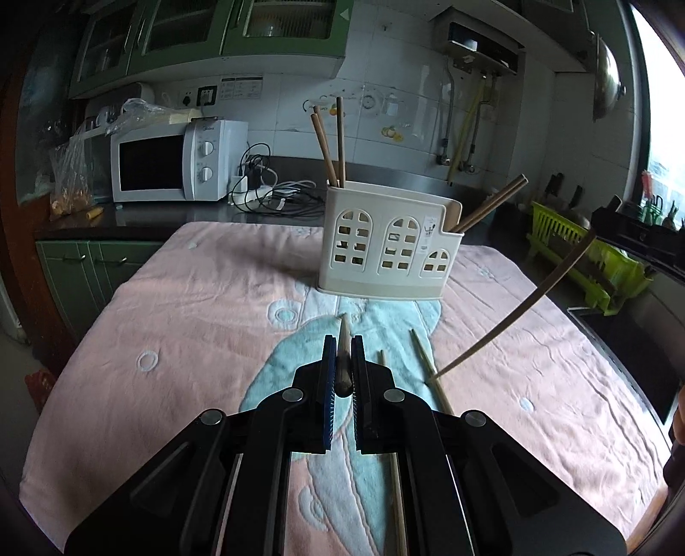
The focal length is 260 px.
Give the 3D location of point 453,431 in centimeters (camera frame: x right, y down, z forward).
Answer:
(3.3, 4.7, 6.5)

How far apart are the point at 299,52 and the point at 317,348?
2.506ft

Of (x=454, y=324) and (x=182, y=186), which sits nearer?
(x=454, y=324)

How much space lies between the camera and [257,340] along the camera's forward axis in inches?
10.27

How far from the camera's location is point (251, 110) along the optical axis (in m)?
0.85

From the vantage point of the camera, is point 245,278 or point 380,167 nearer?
point 245,278

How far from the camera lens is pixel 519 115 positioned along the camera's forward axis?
31.60 inches

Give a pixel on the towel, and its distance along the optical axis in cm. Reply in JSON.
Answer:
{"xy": [171, 300], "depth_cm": 28.6}

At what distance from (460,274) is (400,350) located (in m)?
0.27

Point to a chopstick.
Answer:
(343, 342)

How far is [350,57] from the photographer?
2.580ft

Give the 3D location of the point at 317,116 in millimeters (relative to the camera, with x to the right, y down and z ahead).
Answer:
(-29, -168, 238)

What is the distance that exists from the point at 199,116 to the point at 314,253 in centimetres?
81.9

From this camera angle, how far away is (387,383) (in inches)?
3.49

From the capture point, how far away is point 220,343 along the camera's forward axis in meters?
0.25

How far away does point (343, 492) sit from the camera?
0.14 m

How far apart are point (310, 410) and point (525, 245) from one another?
3.503ft

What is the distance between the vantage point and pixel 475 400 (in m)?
0.23

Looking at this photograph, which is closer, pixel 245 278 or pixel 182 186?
pixel 245 278
